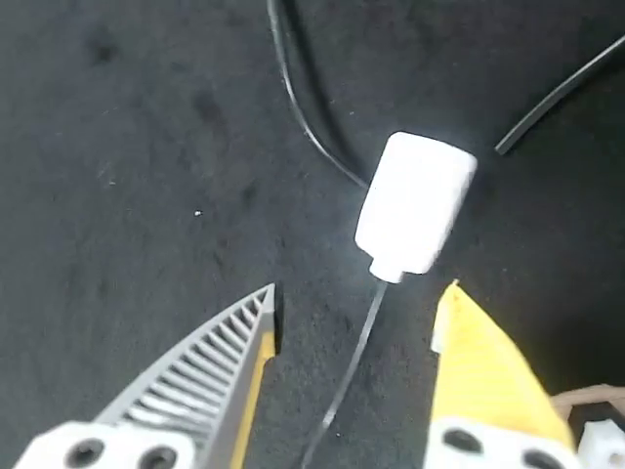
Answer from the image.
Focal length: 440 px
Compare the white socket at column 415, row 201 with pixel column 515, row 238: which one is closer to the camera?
white socket at column 415, row 201
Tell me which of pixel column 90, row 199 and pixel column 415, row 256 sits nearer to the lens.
pixel column 415, row 256
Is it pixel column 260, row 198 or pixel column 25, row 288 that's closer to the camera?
pixel column 260, row 198
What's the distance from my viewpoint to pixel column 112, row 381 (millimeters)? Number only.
256
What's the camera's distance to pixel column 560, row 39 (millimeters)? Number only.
170
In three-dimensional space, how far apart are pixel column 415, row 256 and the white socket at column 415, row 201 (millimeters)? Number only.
19
